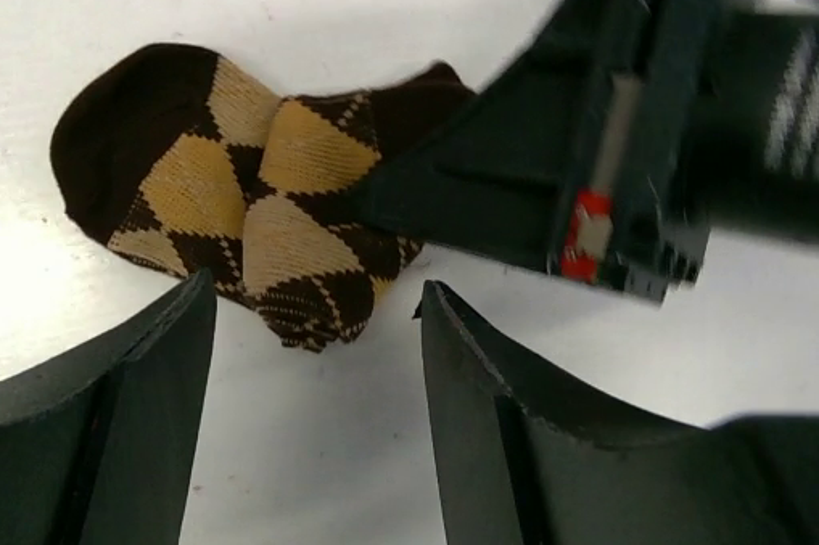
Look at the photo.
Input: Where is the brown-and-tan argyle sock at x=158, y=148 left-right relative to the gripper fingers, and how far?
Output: Left by 6.1 cm
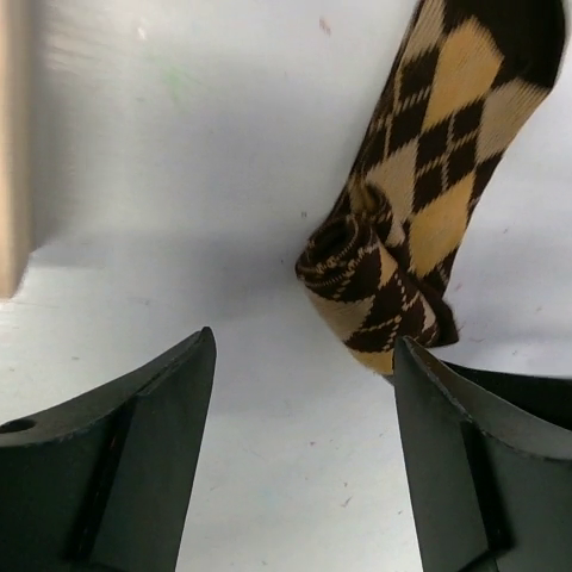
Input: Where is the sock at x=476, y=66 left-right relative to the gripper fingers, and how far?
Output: Right by 7.4 cm
